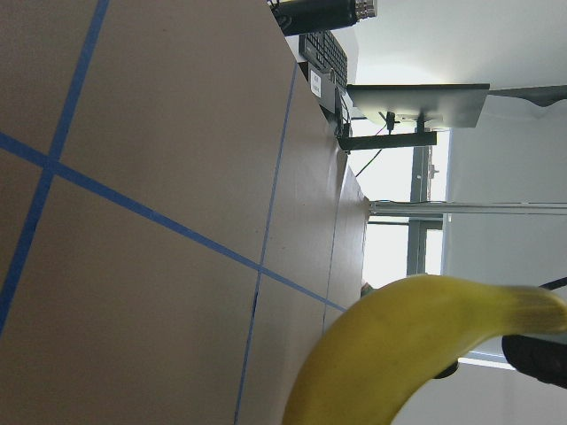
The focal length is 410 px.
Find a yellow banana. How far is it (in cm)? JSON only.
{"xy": [408, 329], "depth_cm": 17.9}
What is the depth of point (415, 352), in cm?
18.1
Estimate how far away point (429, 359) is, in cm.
18.8
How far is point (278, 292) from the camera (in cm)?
72.6
